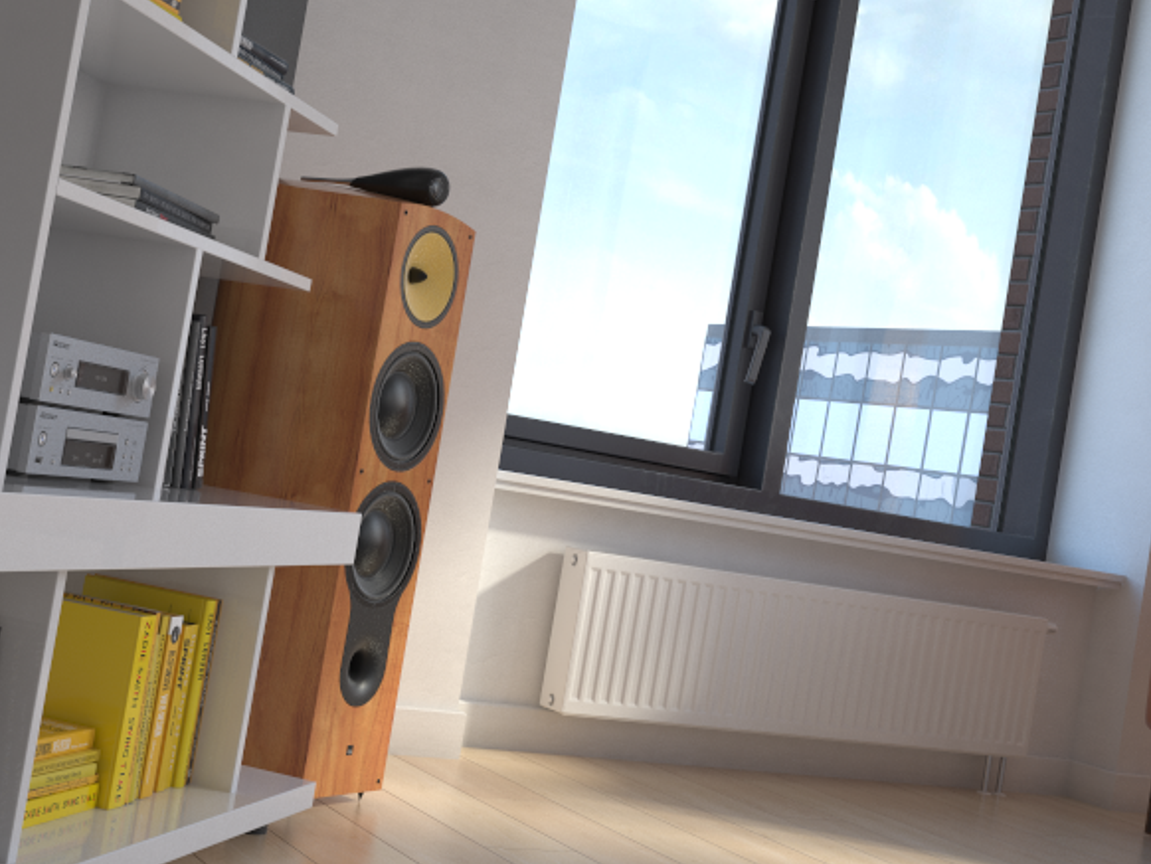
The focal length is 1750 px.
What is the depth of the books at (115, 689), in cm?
237.2
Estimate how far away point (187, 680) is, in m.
2.555
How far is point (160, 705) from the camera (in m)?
2.417
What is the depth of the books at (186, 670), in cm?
254.0
